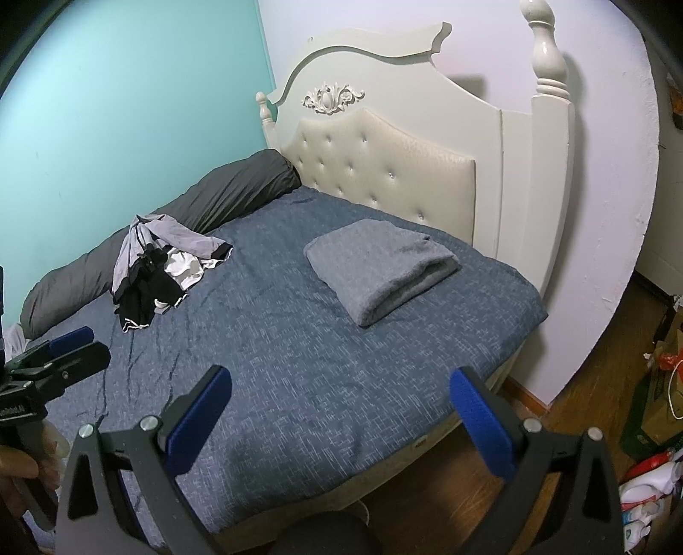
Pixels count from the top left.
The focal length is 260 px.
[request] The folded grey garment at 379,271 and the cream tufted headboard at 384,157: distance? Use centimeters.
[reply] 36.5
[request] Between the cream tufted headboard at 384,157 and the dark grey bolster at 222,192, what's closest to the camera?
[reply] cream tufted headboard
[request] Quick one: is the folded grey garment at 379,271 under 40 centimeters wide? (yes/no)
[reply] Yes.
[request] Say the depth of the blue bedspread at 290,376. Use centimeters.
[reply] 40.2
